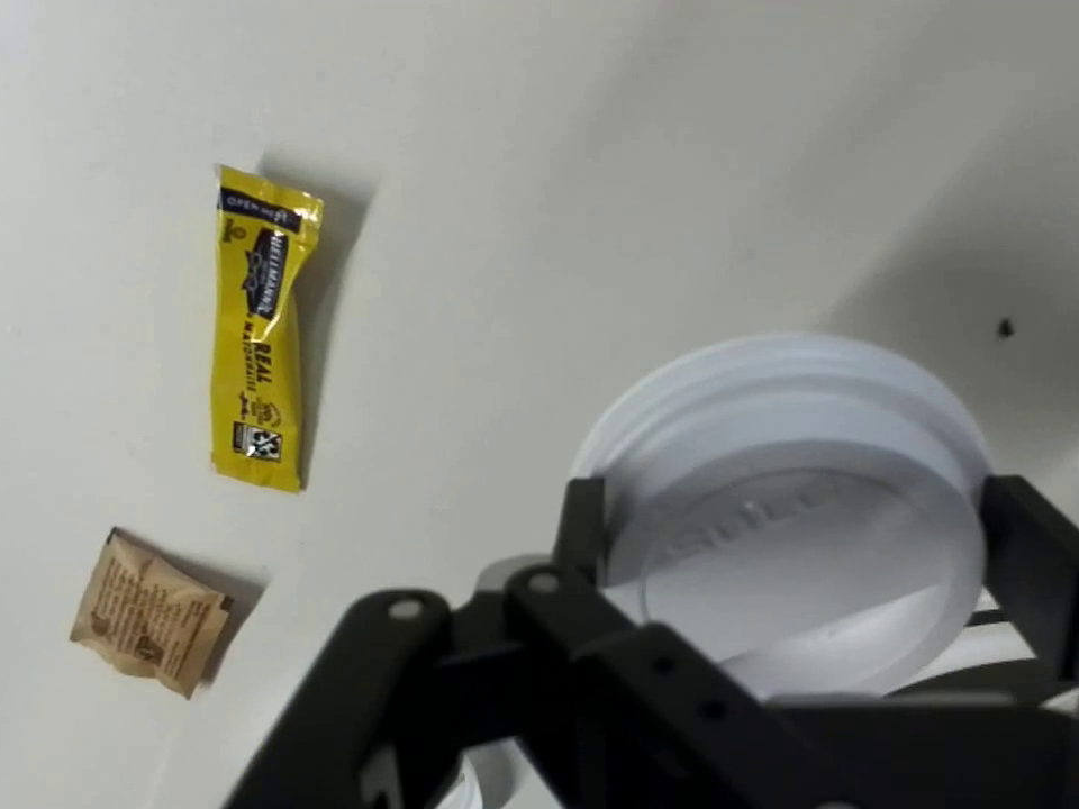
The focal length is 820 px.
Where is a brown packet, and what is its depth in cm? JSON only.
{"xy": [152, 616], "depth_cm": 29.1}
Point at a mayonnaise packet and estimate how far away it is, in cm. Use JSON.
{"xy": [266, 217], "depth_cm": 22.3}
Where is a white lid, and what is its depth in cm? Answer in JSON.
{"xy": [787, 453], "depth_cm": 14.4}
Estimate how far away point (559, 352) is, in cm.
25.3
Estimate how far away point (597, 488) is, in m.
0.15
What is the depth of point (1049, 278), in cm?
24.5
